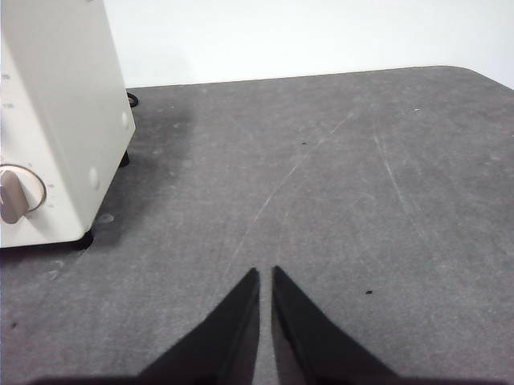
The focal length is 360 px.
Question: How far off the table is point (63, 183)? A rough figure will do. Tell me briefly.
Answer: Relative to the table, the height of point (63, 183) is 8 centimeters.

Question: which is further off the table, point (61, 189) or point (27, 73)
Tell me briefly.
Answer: The one that's higher is point (27, 73).

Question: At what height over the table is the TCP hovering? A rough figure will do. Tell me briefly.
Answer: The fingertips are 12 centimeters off the table.

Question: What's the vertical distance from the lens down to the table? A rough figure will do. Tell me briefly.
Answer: The camera is 21 centimeters above the table.

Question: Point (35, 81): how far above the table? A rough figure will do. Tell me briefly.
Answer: Relative to the table, the height of point (35, 81) is 15 centimeters.

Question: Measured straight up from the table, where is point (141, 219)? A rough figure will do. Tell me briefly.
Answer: Point (141, 219) is 0 centimeters above the table.

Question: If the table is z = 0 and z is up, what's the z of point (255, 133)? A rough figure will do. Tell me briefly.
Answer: Relative to the table, the height of point (255, 133) is 0 centimeters.

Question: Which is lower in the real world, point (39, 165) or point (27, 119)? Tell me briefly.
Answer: Of point (39, 165) and point (27, 119), point (39, 165) is lower.

